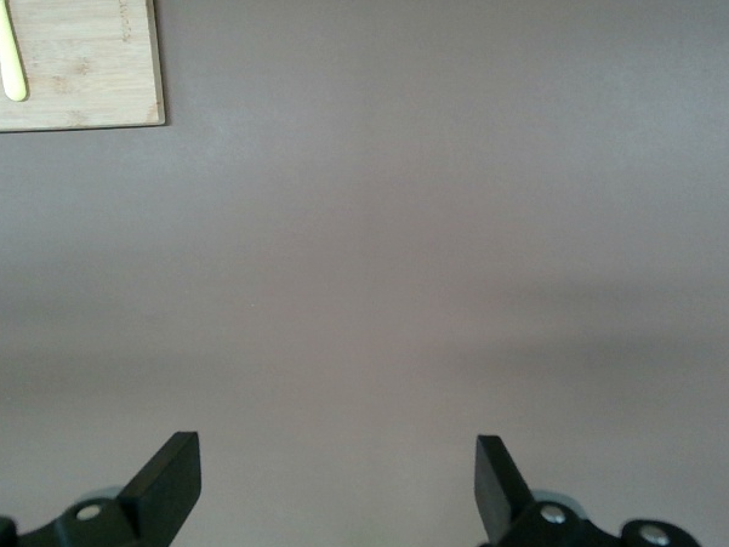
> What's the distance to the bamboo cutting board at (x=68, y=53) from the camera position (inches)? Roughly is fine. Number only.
21
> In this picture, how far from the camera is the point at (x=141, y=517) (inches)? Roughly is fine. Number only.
5
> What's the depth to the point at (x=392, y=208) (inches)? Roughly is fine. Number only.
22
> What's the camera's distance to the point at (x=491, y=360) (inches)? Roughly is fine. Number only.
23
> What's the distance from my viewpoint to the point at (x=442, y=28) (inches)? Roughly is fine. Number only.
20
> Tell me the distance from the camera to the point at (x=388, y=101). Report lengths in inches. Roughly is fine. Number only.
21
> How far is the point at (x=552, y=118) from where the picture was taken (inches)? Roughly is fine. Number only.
21
